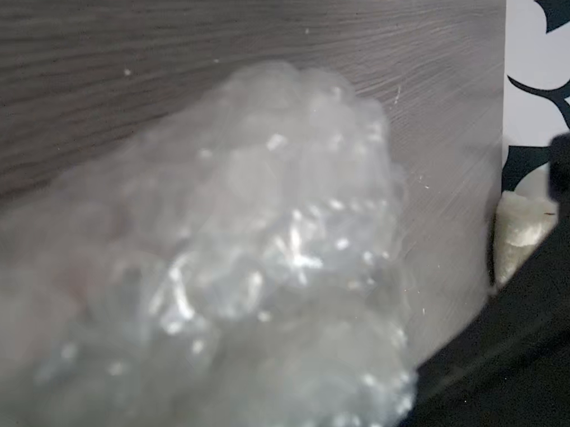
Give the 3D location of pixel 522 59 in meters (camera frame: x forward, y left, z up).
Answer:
(0.538, -0.327, 0.204)

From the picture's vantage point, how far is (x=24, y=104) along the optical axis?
0.076 metres

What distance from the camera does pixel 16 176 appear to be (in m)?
0.077

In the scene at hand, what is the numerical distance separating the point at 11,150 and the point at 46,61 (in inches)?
0.79

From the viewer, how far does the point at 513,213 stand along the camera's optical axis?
0.508m

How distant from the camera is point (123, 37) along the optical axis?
9.1cm

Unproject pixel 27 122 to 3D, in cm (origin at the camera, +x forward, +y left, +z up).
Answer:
(7.7, 5.7, 1.9)

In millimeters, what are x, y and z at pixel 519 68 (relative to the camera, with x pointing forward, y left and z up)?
(543, -327, 193)

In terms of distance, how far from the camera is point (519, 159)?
1.920 feet

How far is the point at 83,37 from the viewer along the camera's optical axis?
0.083m

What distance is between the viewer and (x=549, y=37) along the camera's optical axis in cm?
51.5

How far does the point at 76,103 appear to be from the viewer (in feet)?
0.277

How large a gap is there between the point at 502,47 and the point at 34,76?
563 millimetres

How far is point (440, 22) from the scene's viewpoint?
0.288 metres
